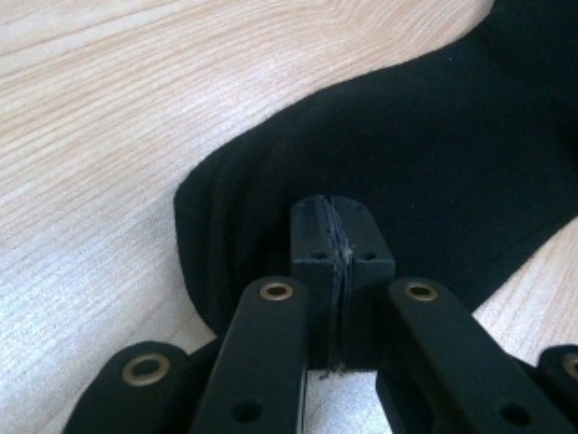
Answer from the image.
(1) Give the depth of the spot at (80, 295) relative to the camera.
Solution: 9.8 cm
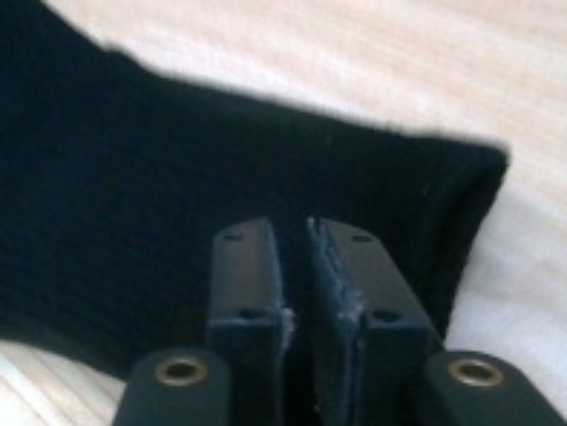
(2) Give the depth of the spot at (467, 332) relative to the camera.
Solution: 12.9 cm
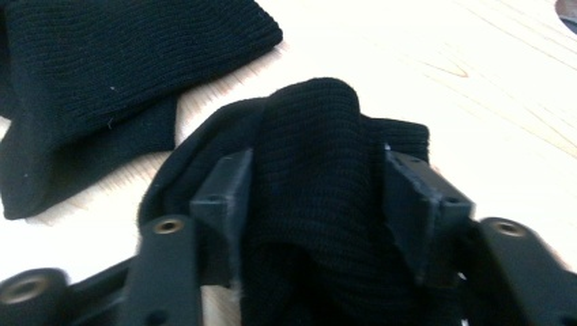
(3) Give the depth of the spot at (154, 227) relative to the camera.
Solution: 6.3 cm
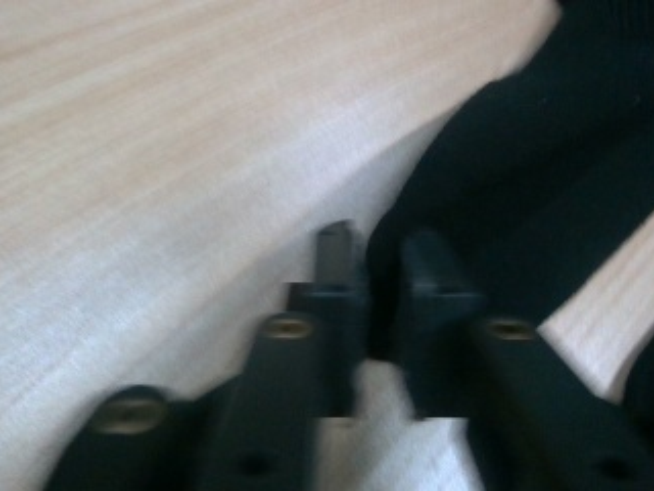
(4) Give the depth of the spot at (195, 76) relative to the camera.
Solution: 14.2 cm
